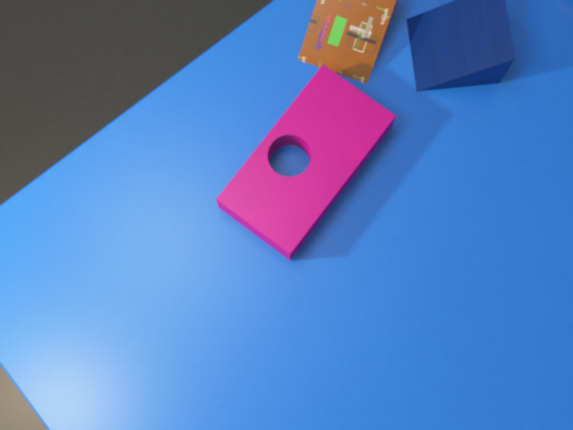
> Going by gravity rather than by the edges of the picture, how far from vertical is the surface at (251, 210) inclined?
90 degrees
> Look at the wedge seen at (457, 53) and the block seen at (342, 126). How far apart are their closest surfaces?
4.6cm
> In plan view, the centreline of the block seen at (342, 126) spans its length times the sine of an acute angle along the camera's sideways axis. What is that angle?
38 degrees
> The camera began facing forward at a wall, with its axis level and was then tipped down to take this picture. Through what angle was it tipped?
77 degrees
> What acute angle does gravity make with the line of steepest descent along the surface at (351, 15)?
63 degrees
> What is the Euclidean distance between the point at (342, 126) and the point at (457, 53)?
14.1cm
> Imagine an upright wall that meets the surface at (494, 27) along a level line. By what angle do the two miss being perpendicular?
37 degrees
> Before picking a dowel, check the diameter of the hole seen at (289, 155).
4.3cm
